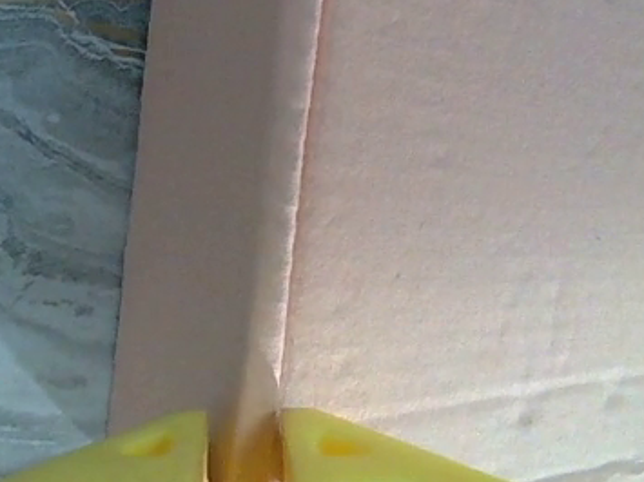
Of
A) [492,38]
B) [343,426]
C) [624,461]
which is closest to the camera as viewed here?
[343,426]

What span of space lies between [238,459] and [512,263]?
0.178ft

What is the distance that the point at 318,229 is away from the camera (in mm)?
92

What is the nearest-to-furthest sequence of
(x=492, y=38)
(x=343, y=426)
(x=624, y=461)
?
(x=343, y=426) < (x=492, y=38) < (x=624, y=461)

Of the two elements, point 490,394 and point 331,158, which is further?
point 490,394

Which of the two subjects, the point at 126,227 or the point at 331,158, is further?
the point at 126,227

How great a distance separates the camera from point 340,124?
92 millimetres

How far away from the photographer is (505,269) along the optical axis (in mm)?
117

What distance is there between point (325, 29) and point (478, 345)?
0.056m

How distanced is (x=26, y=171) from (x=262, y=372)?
4.9 cm

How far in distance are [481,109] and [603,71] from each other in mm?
31

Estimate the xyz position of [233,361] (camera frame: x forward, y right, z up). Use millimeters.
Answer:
(92, -12, -15)

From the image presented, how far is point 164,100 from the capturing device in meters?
0.107

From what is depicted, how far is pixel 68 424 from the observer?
0.389 ft

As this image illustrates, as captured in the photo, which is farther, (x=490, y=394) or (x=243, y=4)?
(x=490, y=394)

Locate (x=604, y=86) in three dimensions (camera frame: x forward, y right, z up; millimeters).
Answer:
(125, 48, 26)

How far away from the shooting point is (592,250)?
0.132 m

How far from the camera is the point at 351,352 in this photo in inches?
3.92

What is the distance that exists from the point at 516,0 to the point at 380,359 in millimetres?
57

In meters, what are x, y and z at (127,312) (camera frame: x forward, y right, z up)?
(0.117, -0.032, -0.012)

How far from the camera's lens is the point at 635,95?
0.132 meters

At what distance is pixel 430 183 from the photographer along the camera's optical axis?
0.340ft

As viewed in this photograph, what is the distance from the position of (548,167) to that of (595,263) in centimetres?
2.3
